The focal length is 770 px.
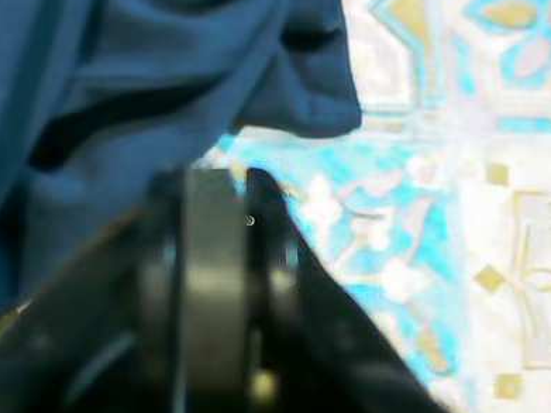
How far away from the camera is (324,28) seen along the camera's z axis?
0.25m

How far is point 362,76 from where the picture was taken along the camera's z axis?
0.26 metres

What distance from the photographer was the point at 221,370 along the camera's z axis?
0.300 feet

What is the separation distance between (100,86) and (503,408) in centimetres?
15.6

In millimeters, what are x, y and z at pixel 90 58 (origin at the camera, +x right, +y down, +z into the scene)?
(-58, -45, 237)

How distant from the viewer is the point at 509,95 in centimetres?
25.7

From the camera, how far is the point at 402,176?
0.815 feet

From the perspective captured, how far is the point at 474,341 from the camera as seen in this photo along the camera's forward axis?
0.24 metres

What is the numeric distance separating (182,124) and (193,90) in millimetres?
11

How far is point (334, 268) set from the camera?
24.0 cm

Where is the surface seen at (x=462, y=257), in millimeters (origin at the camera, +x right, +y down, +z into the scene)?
(58, 16, 245)

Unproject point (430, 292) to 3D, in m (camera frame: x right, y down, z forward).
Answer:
(0.047, 0.027, 0.241)

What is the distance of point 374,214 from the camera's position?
0.24 m

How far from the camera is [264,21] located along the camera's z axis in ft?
0.80
